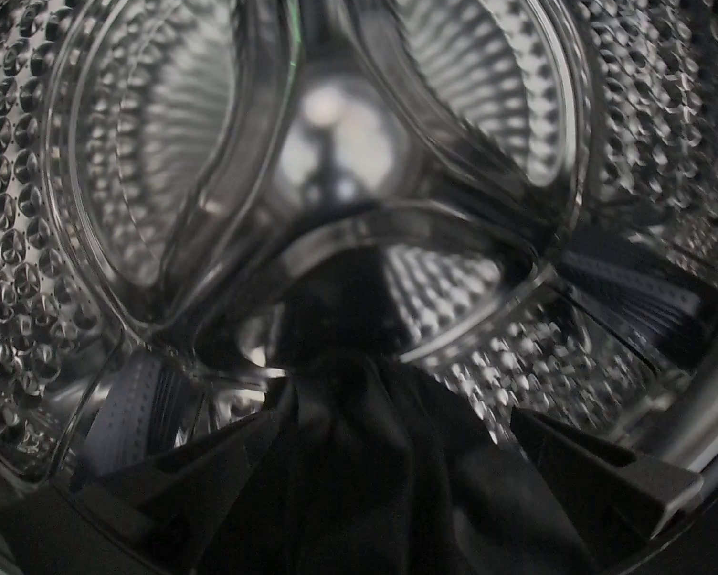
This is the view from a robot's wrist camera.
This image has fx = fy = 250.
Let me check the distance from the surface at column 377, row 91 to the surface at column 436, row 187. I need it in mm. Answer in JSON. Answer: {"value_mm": 81}
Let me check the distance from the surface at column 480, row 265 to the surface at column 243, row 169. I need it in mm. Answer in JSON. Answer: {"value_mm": 226}
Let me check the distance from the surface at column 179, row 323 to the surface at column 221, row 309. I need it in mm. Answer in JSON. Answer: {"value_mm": 46}
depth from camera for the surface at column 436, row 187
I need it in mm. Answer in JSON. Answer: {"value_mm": 177}
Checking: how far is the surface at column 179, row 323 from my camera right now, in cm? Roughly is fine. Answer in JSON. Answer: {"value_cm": 20}
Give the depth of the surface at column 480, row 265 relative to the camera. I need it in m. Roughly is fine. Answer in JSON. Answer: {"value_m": 0.24}
